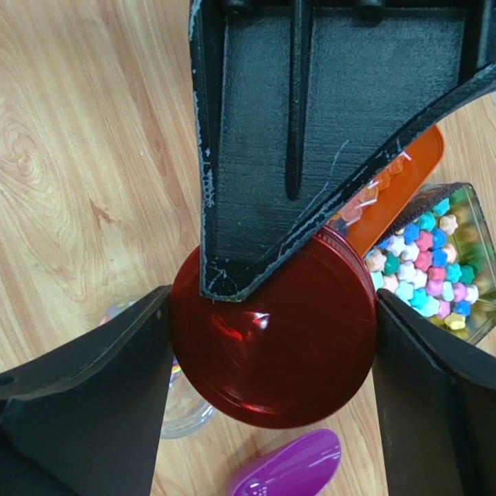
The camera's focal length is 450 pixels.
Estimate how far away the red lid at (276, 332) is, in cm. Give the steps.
True span ≈ 6.0 cm
Edges: (173, 349), (375, 317)
Apparent span = √((375 − 173)² + (349 − 317)²) = 205 px
Depth = focal length × true span / apparent span = 450 × 6.0 / 205 = 13.2 cm
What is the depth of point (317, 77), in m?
0.104
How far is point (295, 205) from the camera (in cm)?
11.1
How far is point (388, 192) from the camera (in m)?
0.470
